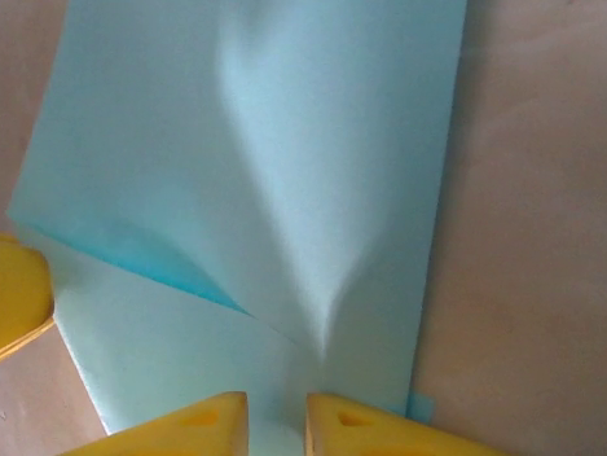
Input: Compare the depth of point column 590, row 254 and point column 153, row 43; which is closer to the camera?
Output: Point column 590, row 254.
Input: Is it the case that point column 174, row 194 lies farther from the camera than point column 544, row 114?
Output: Yes.
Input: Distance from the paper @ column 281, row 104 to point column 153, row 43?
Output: Around 35 mm.
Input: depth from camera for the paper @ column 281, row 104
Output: Around 86 mm.
